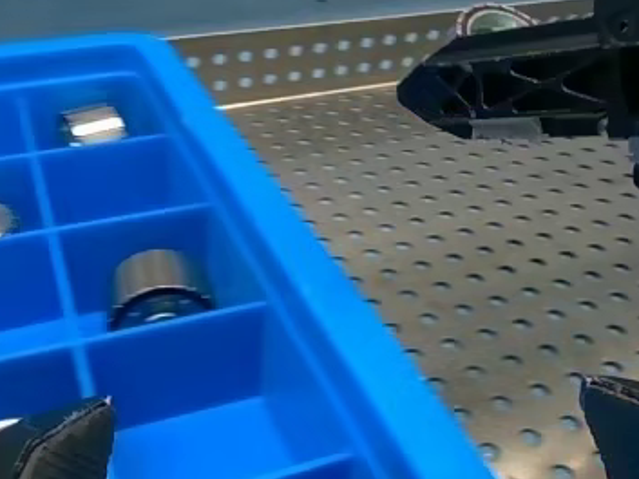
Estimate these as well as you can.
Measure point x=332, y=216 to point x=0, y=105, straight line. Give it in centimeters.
Approximately 14 cm.
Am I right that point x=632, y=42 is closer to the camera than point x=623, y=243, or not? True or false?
true
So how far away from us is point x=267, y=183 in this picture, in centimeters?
About 21 cm.
